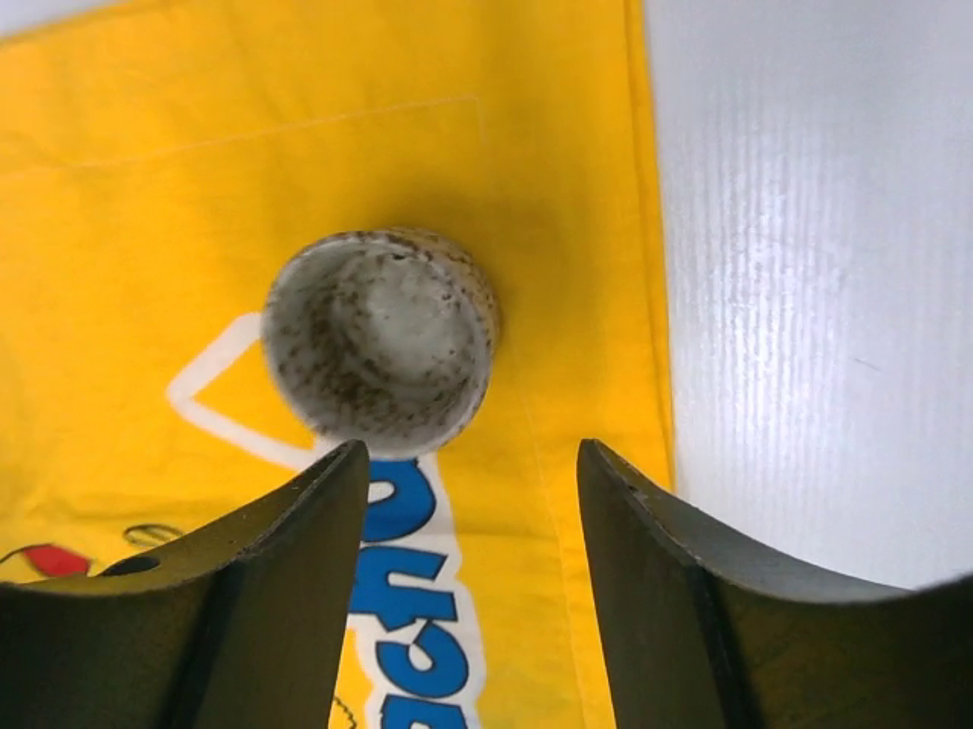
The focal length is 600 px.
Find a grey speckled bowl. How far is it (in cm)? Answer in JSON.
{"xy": [380, 325], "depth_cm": 21.2}
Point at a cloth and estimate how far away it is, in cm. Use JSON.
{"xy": [187, 140], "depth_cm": 20.7}
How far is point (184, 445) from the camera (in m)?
0.254
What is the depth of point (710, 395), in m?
0.205
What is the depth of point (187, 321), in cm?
23.2
